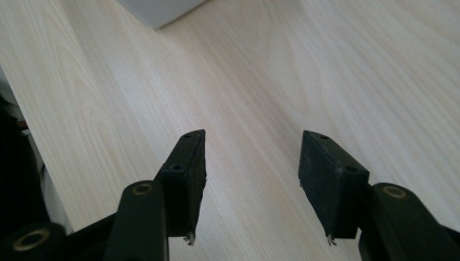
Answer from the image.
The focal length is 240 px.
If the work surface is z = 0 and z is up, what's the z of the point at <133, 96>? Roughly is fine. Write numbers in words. zero centimetres
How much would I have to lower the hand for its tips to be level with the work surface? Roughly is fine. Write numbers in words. nine centimetres
